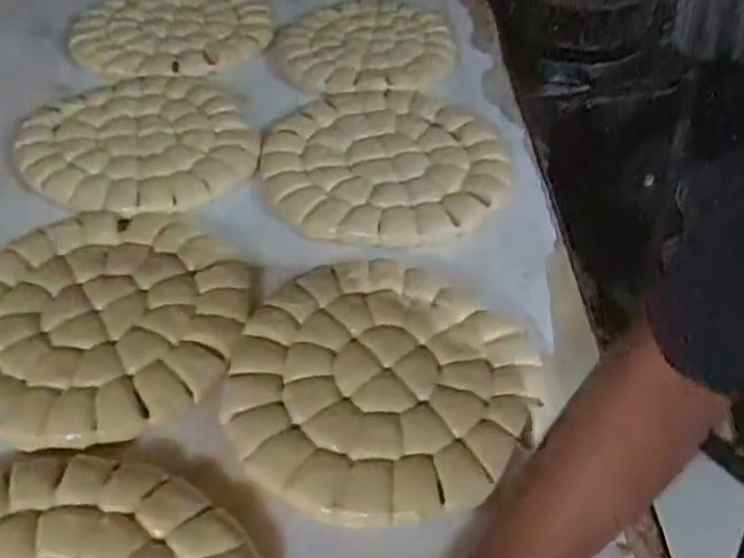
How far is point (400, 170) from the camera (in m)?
0.887
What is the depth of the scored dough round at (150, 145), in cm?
91.7
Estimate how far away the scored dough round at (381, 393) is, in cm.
65.9
